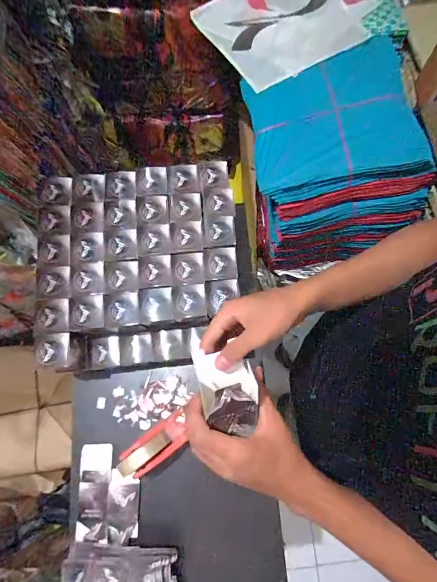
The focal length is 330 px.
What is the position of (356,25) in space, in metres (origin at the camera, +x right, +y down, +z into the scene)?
(0.346, -0.652, 0.821)

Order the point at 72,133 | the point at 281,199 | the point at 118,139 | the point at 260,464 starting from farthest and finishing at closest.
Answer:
1. the point at 118,139
2. the point at 72,133
3. the point at 281,199
4. the point at 260,464

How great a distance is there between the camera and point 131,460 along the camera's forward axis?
550 mm

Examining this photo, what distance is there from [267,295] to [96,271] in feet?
1.148

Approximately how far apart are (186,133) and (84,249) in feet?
2.973

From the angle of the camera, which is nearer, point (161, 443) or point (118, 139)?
point (161, 443)

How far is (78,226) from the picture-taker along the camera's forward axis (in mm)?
626

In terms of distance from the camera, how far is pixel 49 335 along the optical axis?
0.571 m

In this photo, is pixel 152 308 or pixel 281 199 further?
pixel 281 199

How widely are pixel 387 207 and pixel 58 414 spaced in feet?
3.656

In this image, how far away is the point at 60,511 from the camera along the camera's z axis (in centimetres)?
111.4

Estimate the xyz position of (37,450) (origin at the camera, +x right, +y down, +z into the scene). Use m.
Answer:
(-0.536, 0.485, 0.986)

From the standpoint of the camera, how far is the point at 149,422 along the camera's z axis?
25.62 inches

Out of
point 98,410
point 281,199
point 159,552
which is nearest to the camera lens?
point 159,552

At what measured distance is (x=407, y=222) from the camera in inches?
32.60

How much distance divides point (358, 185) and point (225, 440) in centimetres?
64.0

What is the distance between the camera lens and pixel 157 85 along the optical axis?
3.824 ft

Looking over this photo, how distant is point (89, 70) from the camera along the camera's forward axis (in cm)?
114.2

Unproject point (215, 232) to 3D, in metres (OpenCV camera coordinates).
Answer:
(-0.001, -0.104, 0.605)

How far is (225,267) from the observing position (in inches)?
23.13

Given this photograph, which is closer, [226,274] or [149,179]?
[226,274]

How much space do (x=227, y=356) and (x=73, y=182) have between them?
488 millimetres

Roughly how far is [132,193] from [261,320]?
1.340ft
